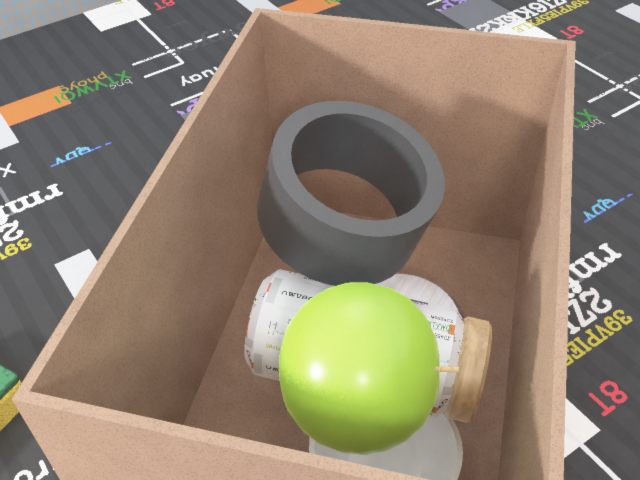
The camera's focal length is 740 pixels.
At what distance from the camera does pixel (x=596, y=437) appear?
That's 0.446 m.

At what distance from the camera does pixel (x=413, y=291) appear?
That's 0.480 m.

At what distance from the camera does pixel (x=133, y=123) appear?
That's 0.678 m.

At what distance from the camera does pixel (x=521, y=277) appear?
That's 0.490 m.

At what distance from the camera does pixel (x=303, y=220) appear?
That's 0.375 m.

